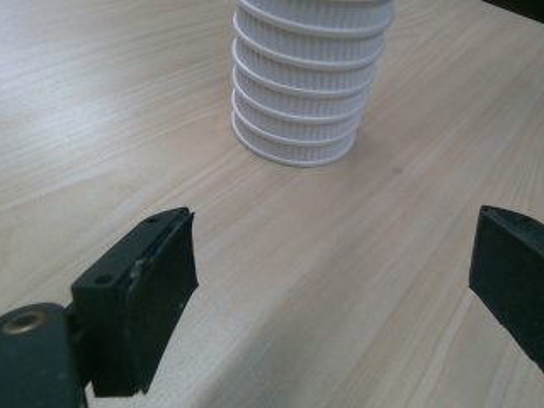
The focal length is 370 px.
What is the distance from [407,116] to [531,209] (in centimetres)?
10.2

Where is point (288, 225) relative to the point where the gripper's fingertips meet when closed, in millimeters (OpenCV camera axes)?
(-9, 3, 71)

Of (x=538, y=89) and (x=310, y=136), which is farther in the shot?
(x=538, y=89)

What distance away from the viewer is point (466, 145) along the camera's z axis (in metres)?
0.243

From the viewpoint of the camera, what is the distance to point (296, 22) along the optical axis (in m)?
0.154

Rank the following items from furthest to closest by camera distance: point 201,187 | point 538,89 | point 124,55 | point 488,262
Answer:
1. point 538,89
2. point 124,55
3. point 201,187
4. point 488,262

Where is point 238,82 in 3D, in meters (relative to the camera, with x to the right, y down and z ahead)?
(-0.017, -0.065, 0.199)

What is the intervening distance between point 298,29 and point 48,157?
0.469 ft

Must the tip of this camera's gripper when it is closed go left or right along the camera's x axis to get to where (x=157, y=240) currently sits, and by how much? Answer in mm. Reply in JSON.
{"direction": "left", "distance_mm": 42}

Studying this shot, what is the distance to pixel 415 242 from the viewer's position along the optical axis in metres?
0.183

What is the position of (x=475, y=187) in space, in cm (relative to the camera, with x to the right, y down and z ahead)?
(12.3, -1.0, 21.5)

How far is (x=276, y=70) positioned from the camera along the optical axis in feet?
0.569

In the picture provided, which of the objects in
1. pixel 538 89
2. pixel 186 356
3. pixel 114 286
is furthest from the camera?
pixel 538 89

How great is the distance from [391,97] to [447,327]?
18.1cm

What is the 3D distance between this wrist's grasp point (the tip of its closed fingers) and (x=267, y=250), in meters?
0.065

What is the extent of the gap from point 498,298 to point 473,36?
388mm

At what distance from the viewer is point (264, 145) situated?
207mm

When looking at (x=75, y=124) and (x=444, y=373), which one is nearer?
(x=444, y=373)

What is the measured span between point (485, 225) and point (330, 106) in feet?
0.378

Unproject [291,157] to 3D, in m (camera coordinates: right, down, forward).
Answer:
(0.011, -0.026, 0.207)

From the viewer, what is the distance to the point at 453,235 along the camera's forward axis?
18.8 cm

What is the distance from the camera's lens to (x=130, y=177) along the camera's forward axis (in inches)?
7.67

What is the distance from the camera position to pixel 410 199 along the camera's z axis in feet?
0.667

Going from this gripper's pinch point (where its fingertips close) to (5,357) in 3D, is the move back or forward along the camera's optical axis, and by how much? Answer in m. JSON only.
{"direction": "back", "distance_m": 0.055}

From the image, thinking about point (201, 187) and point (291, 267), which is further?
point (201, 187)

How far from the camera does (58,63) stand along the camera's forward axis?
0.844 ft

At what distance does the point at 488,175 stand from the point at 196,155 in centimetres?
18.1
